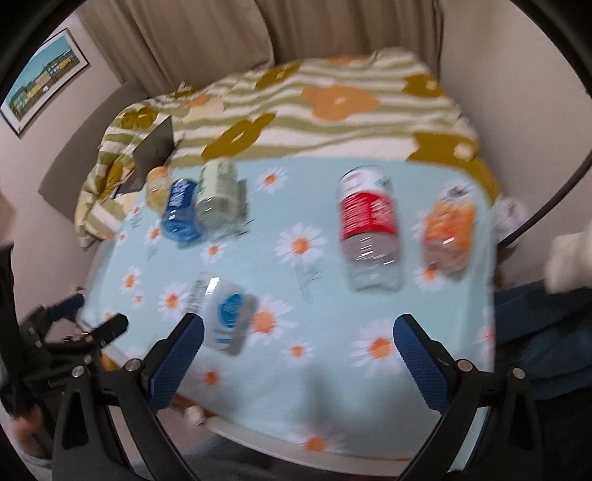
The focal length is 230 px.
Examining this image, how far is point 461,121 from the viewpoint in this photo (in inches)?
19.73

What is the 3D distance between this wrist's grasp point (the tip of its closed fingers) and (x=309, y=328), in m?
0.122

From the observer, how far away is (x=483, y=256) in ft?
0.637

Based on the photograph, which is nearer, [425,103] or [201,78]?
[425,103]

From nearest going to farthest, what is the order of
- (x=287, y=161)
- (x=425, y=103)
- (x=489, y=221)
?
(x=489, y=221), (x=287, y=161), (x=425, y=103)

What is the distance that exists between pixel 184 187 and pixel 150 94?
176.5 centimetres

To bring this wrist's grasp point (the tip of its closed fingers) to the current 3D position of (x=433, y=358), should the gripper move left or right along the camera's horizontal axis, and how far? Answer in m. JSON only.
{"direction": "right", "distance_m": 0.052}

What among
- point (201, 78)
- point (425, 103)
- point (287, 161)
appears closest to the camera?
point (287, 161)

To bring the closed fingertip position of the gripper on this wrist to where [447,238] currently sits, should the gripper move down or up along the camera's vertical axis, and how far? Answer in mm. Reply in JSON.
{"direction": "up", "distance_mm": 50}

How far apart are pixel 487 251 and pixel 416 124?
48.7cm

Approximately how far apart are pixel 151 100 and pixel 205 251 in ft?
5.002

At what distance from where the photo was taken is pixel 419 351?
0.266 feet

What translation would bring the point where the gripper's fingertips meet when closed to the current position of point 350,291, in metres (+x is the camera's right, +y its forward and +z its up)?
(0.059, 0.119, -0.008)

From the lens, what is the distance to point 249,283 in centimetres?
28.2

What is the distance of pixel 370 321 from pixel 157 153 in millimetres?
1011

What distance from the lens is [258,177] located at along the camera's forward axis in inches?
14.08

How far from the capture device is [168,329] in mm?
280

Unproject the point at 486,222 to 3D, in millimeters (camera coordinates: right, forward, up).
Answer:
(232, 204, 37)

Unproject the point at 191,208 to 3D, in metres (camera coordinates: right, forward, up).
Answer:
(-0.153, 0.304, 0.065)

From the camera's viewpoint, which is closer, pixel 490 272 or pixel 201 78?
pixel 490 272

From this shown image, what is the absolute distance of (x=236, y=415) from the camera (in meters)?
0.209

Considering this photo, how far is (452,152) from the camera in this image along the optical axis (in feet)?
1.186

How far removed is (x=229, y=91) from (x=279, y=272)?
1.200m

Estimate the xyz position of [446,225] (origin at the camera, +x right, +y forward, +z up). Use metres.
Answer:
(0.152, 0.194, 0.028)

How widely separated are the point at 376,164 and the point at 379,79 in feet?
2.565

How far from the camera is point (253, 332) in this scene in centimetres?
25.3

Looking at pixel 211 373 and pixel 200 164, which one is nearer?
pixel 211 373
